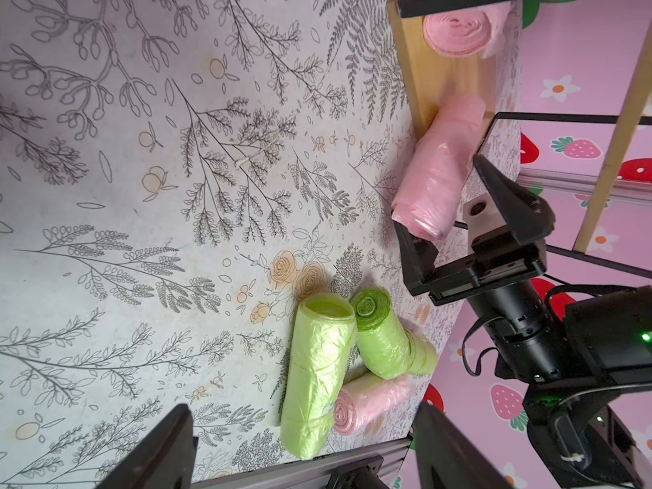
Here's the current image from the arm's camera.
Question: I need the offset from my fingertips to the overhanging pink roll @ (460, 32) along my own left/right, up/down and forward/back axes. Use a full sentence.
Answer: To bring the fingertips to the overhanging pink roll @ (460, 32), the gripper must move 0.137 m to the right, 0.127 m up and 0.258 m forward.

Question: Compute the distance along the gripper's forward axis from the finger tips to the green roll @ (324, 327). Use a full sentence.
Answer: To be level with the green roll @ (324, 327), the gripper must still advance 0.129 m.

Question: What side-to-side motion aligns the claw with the green roll @ (324, 327)? Use a full sentence.
Answer: To be in line with the green roll @ (324, 327), the fingertips should slide 0.012 m to the right.

